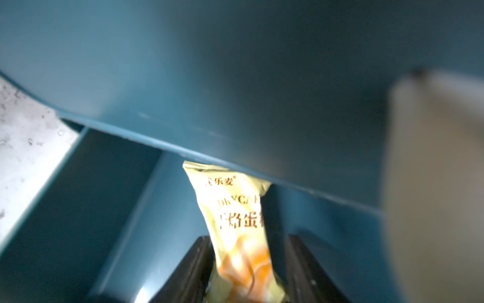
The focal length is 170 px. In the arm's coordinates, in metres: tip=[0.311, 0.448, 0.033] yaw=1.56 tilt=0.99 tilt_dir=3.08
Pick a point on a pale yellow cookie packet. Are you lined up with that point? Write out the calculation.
Pale yellow cookie packet: at (225, 212)
Spot straight below the gripper: (243, 247)
Error right in the image ≈ -0.011 m
Error up in the image ≈ 0.013 m
Image right, in the arm's axes = (cos(yaw), sin(yaw)) = (cos(1.56), sin(1.56)) = (0.011, 1.000)
Image up, in the arm's axes = (-sin(yaw), cos(yaw)) = (-1.000, 0.011)
Move = error right * image right + error up * image up = -0.011 * (0.011, 1.000) + 0.013 * (-1.000, 0.011) = (-0.013, -0.011) m
Target = tip + move = (0.311, 0.448) + (-0.013, -0.011) = (0.298, 0.437) m
Distance to move = sqrt((-0.013)^2 + (-0.011)^2) = 0.017 m
Lined up (within 0.02 m)? 0.017 < 0.02, so yes
